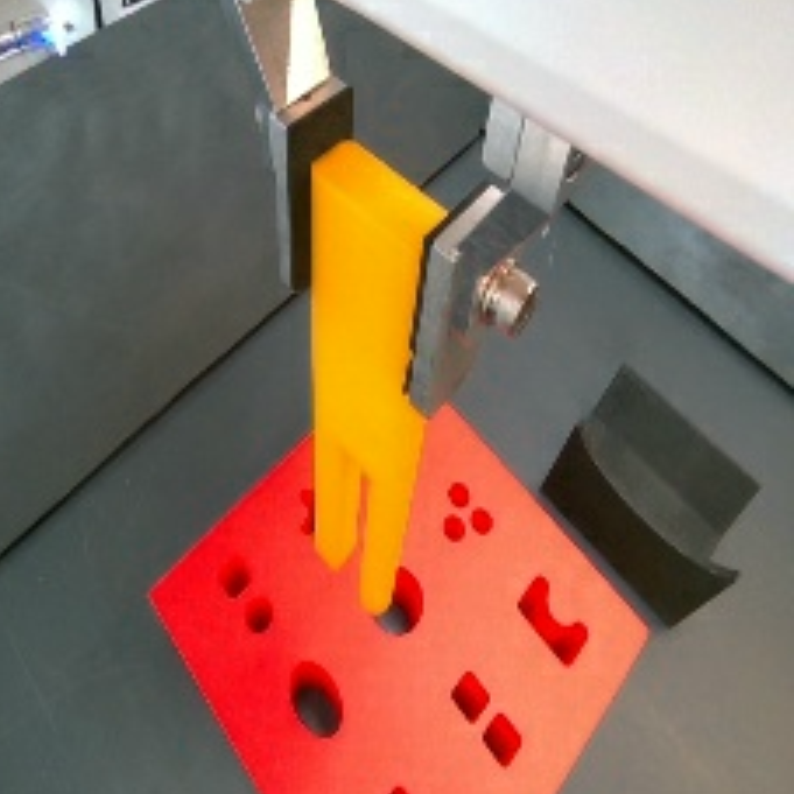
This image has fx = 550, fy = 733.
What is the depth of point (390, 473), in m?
0.174
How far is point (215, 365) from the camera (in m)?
0.472
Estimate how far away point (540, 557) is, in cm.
36.0
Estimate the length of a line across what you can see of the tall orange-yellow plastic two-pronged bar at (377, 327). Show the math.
Actual size ≈ 14.4 cm
Edges: (377, 159), (377, 610)
Apparent size = 610 - 159 = 451 px
